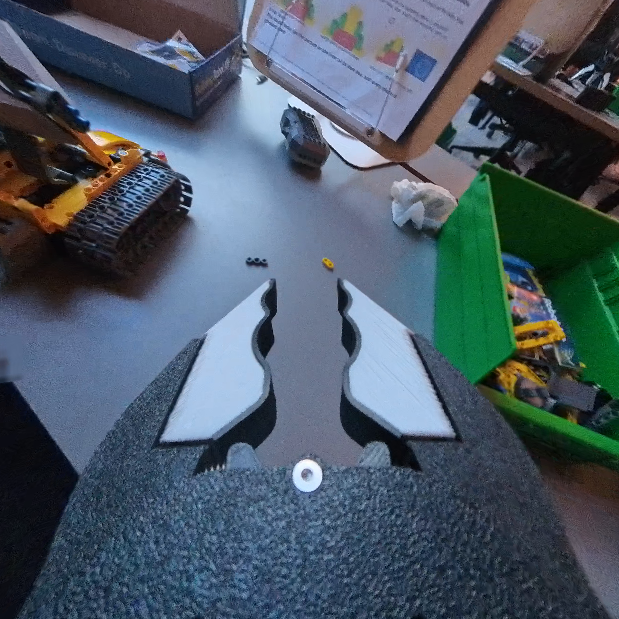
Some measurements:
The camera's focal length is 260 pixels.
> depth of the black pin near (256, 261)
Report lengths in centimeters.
Roughly 28.4 cm
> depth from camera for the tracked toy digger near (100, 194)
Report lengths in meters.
Roughly 0.215 m
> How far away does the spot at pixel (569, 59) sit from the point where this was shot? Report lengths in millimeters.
Roughly 1431 mm
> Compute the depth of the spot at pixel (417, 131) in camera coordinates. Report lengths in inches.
Roughly 13.7 in
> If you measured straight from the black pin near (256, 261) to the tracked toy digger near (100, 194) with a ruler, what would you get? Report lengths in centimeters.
Roughly 14.1 cm
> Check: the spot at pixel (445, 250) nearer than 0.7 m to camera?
Yes
